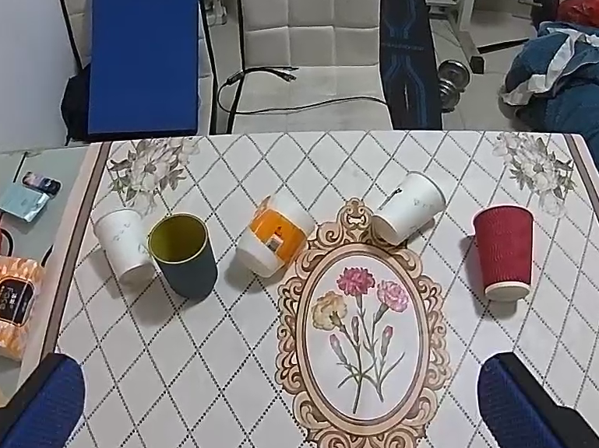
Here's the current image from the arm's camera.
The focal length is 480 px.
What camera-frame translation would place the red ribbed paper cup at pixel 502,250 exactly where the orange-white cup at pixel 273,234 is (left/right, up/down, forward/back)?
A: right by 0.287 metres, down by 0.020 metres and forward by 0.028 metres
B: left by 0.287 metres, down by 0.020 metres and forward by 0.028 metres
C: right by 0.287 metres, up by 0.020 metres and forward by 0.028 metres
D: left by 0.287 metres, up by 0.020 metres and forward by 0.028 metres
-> D
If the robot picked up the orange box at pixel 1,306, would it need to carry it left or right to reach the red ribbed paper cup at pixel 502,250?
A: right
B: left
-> A
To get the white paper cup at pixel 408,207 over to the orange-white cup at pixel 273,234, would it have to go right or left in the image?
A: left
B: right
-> A
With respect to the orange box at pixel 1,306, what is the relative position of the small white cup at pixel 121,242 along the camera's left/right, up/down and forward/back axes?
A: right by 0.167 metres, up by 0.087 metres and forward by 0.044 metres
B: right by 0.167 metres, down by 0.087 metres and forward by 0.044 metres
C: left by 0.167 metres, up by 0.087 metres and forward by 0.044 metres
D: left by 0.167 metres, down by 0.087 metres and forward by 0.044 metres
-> A
